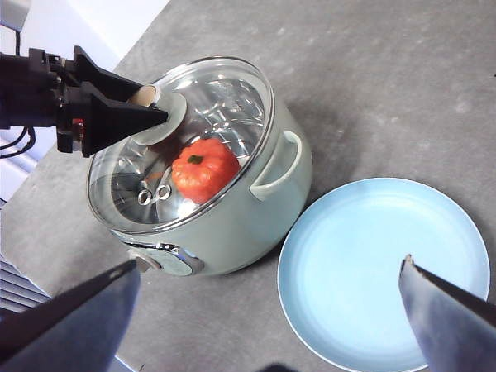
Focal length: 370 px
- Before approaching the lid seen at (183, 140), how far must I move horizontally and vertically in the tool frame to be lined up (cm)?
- Left 11.7 cm, then down 3.7 cm
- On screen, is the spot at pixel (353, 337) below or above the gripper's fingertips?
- Below
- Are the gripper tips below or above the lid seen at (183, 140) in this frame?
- Below
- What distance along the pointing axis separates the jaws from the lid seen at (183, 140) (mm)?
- 376 mm
